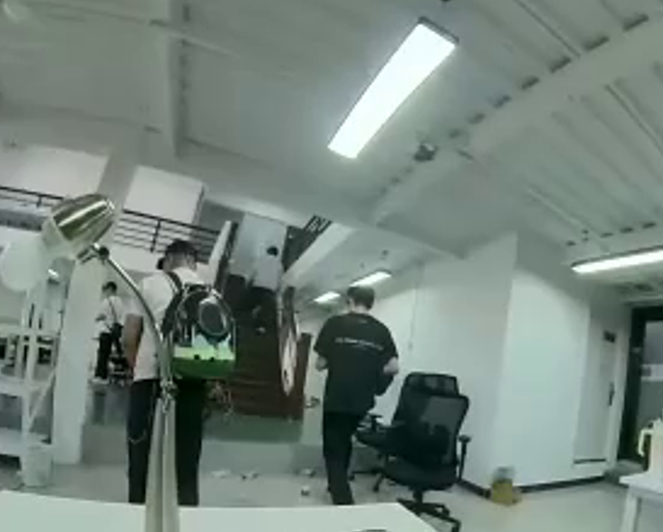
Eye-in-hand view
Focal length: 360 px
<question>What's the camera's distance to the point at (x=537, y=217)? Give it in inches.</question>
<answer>About 122.8 in.</answer>
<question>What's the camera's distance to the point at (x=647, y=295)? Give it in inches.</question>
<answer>About 135.4 in.</answer>
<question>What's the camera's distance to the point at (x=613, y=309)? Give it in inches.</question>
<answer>About 146.5 in.</answer>
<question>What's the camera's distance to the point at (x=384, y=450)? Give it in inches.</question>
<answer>About 105.4 in.</answer>
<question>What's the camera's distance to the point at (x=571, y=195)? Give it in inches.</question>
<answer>About 104.5 in.</answer>
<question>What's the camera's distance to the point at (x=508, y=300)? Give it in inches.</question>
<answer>About 125.8 in.</answer>
